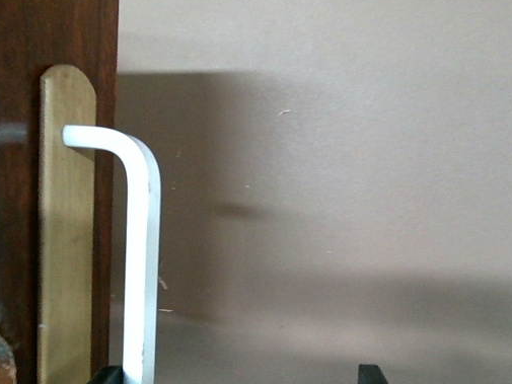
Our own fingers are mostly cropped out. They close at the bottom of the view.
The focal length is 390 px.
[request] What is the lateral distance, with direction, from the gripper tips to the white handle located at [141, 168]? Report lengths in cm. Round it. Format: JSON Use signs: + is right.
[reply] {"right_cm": -3}
